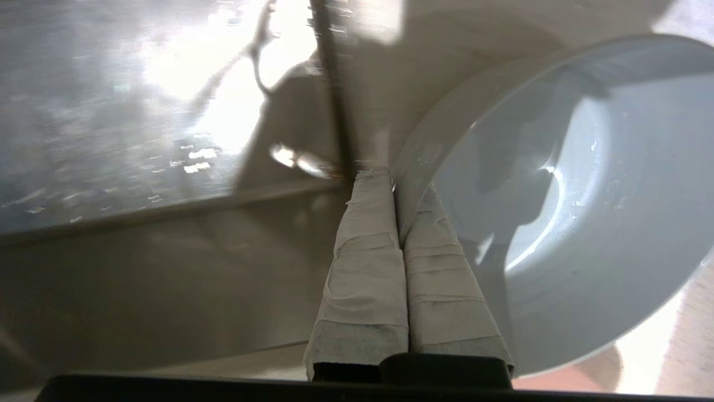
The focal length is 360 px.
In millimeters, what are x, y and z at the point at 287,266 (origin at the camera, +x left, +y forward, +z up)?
(76, 380, -68)

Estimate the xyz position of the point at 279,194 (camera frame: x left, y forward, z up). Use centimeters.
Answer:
(8.3, 37.6, 0.8)

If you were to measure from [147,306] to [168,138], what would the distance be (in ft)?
0.61

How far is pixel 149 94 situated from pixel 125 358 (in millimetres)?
281

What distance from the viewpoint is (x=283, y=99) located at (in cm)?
34.3

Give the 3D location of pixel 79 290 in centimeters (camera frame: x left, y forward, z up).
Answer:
(30.9, 39.4, -9.8)

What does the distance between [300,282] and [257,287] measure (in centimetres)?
4.9

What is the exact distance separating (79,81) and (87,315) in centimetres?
24.6

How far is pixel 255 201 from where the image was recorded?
0.38m

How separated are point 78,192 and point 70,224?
41 mm

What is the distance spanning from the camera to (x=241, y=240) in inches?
15.31

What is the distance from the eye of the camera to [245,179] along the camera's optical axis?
37.2 centimetres

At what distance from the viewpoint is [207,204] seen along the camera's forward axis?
384 millimetres

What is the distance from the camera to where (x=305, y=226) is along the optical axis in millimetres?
382

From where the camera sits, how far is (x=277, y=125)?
0.35 m

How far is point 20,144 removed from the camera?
0.35 m

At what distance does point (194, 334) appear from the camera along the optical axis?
39.0 centimetres

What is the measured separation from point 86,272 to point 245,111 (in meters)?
0.26
